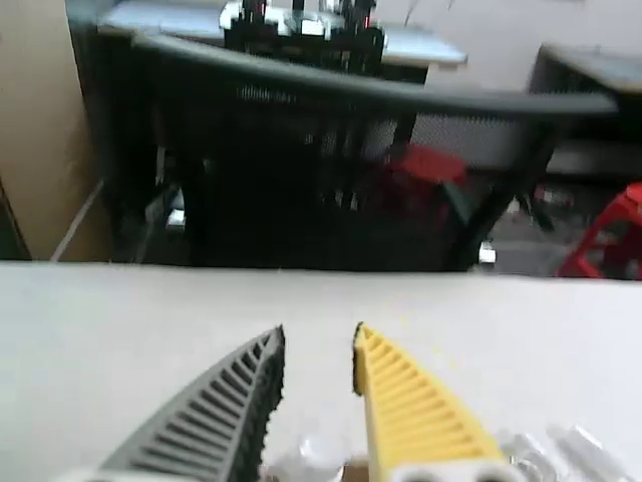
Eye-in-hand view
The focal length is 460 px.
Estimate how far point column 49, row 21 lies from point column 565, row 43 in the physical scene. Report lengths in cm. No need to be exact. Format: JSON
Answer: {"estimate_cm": 167}
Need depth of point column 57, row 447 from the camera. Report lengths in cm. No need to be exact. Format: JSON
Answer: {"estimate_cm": 25}
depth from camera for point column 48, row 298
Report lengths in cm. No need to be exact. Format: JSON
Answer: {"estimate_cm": 31}
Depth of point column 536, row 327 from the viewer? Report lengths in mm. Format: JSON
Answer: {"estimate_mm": 357}
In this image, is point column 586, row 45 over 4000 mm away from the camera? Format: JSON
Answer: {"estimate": false}
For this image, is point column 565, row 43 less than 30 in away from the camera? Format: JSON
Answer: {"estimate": false}
